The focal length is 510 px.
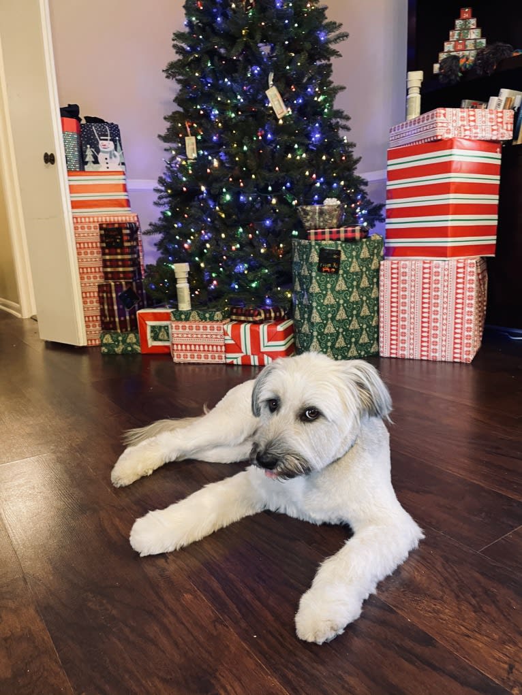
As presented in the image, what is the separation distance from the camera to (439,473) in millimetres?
1546

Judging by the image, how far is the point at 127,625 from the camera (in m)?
0.98

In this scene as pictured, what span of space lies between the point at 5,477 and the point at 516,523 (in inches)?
58.5

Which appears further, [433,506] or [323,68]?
[323,68]

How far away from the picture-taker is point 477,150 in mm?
2633

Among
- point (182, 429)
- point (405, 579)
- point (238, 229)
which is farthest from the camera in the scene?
point (238, 229)

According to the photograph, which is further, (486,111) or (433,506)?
(486,111)

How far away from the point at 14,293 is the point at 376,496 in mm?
4742

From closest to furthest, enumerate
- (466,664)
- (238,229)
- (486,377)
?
1. (466,664)
2. (486,377)
3. (238,229)

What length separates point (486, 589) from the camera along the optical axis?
1052mm

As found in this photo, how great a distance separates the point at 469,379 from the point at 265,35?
2210 millimetres

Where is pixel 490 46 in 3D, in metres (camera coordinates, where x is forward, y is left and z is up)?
(2.90, -1.29, 1.70)

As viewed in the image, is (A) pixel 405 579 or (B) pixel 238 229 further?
(B) pixel 238 229

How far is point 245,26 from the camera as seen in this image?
2.86m

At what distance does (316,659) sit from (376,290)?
2229 millimetres

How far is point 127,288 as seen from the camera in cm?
323

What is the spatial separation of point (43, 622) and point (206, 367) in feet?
6.21

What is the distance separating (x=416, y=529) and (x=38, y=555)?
2.91 feet

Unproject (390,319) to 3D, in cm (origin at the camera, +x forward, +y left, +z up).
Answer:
(285, -71, 15)

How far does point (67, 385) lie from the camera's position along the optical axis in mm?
2604

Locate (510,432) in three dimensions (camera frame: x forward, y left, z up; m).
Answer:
(1.82, -0.88, -0.30)

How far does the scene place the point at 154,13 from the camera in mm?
4055

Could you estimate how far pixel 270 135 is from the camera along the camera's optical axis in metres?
2.97
